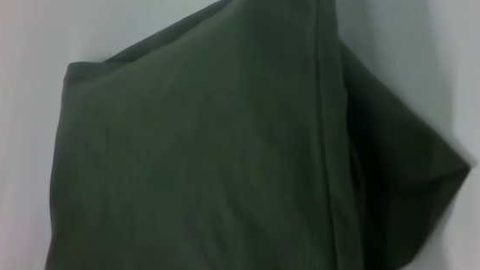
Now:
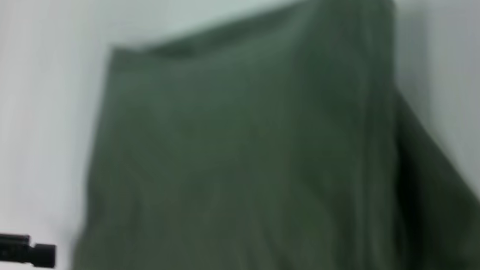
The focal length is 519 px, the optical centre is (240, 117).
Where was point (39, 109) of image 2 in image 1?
[3, 113]
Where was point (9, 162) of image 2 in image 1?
out of view
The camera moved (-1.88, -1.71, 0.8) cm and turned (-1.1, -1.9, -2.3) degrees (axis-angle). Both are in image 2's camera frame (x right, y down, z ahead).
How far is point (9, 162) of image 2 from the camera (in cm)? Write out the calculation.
Same point in image 1: out of view, so can't triangulate
Depth ≈ 59.4 cm
